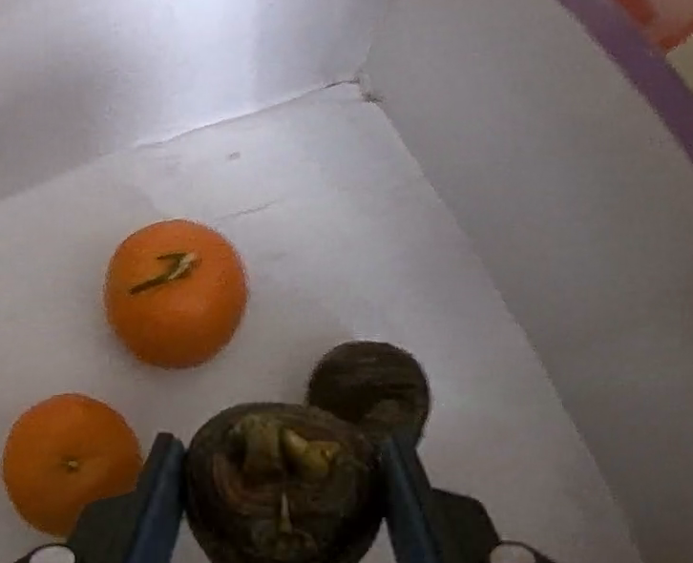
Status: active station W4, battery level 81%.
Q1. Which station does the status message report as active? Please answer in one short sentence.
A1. The active station is W4.

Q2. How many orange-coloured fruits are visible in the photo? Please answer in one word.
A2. Two

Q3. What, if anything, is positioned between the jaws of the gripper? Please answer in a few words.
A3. A dark, round fruit

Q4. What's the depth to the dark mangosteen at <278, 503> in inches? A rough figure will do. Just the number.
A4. 4

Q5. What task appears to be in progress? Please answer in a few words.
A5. Picking or placing fruit

